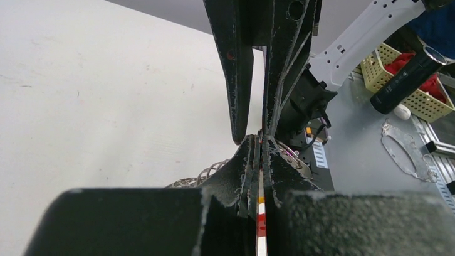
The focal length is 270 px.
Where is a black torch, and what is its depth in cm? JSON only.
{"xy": [427, 61], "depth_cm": 68.0}
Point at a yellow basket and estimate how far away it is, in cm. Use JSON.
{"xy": [425, 106], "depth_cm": 85.9}
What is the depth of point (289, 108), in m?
0.564
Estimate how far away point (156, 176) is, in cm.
41.4
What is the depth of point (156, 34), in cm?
61.8
